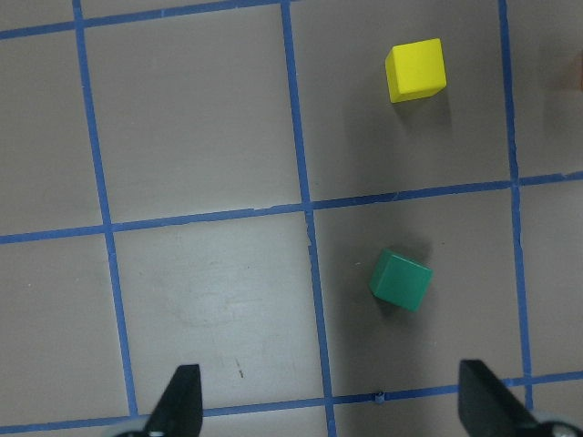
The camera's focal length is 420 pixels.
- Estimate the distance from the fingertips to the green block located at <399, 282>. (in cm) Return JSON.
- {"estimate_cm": 31.4}
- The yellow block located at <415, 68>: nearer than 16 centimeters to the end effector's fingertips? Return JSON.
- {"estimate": false}
